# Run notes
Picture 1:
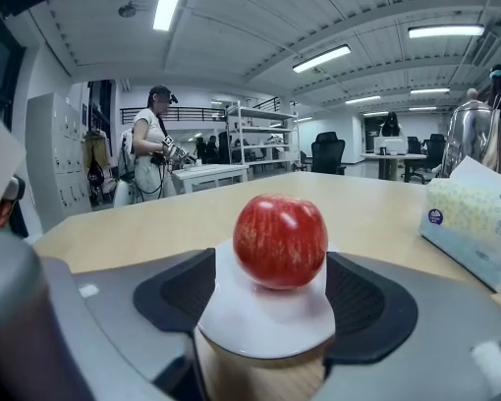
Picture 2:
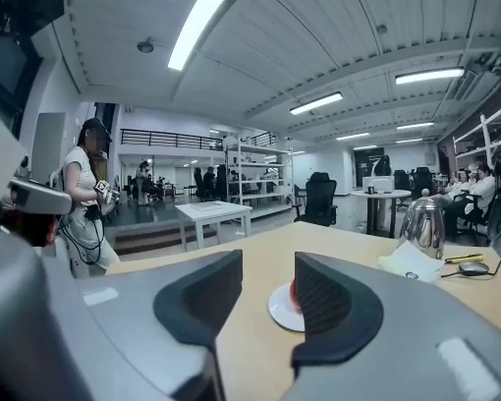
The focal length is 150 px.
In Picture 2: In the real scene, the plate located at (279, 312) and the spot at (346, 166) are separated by 18 ft, point to point.
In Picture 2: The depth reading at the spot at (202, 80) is 7 ft.
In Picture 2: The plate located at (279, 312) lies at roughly 1 ft from the camera.
